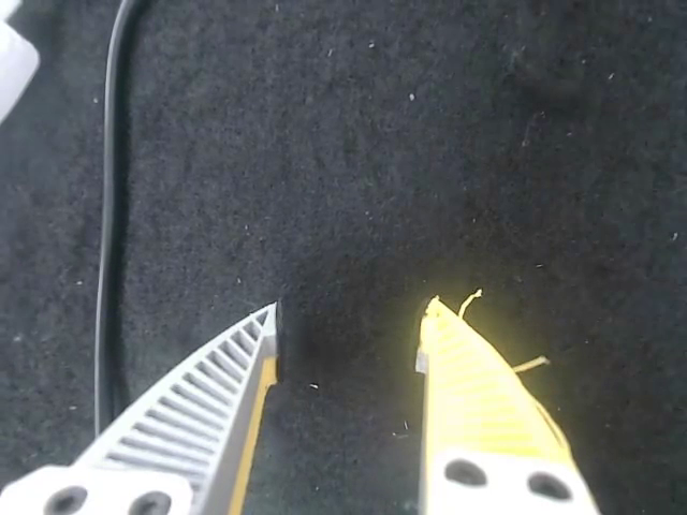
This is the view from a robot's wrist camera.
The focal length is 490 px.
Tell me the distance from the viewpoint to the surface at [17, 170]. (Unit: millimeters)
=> 130
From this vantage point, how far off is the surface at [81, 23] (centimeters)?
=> 13.0
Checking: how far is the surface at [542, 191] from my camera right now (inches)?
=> 5.4
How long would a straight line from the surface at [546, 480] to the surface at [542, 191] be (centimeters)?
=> 8.6
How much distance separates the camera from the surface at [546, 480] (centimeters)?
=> 7.4
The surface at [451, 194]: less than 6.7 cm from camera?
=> no
